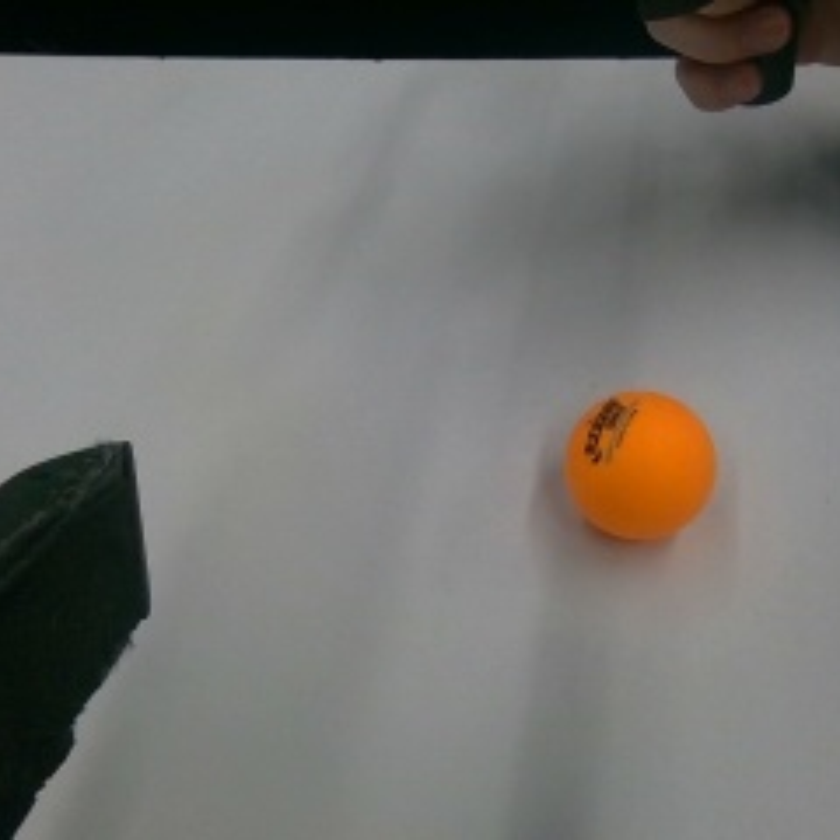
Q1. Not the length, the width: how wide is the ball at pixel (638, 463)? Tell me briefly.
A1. Best guess: 0.039 metres.

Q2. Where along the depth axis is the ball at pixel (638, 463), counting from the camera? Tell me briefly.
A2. Approximately 0.192 metres.

